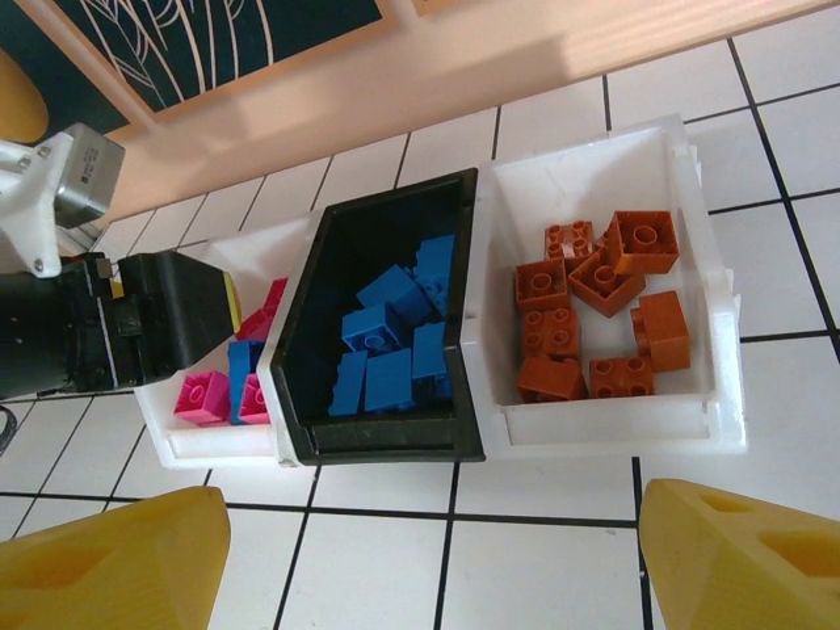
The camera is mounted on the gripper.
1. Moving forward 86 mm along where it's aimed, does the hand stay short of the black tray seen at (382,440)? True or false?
True
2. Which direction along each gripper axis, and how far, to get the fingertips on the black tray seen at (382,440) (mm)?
24 mm to the left, then 121 mm down, then 167 mm forward
